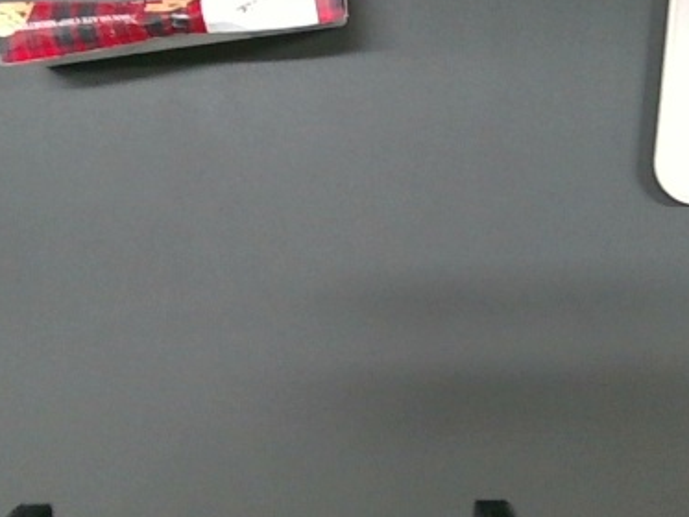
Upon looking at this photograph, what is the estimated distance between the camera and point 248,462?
0.600 m

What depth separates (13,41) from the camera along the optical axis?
1.522 feet

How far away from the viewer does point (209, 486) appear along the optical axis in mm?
604

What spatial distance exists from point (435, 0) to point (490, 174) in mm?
136

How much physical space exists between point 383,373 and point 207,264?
168 millimetres

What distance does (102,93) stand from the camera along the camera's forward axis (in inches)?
21.29

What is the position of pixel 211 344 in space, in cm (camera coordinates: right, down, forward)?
(-10.9, 7.0, 58.0)

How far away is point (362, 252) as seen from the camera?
22.40 inches

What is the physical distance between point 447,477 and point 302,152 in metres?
0.298

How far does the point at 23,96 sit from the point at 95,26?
12.0 cm

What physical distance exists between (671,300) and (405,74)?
0.914 ft

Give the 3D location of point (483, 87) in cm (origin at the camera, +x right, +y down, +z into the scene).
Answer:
(10.4, -12.9, 55.0)

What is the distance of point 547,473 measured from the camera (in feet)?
2.000

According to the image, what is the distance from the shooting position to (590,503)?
61.6 centimetres

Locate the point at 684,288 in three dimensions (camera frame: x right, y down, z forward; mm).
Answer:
(271, 25, 583)

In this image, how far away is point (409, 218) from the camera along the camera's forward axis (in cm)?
56.5

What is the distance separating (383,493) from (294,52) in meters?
0.370

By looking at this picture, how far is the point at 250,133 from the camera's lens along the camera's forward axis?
55.2cm
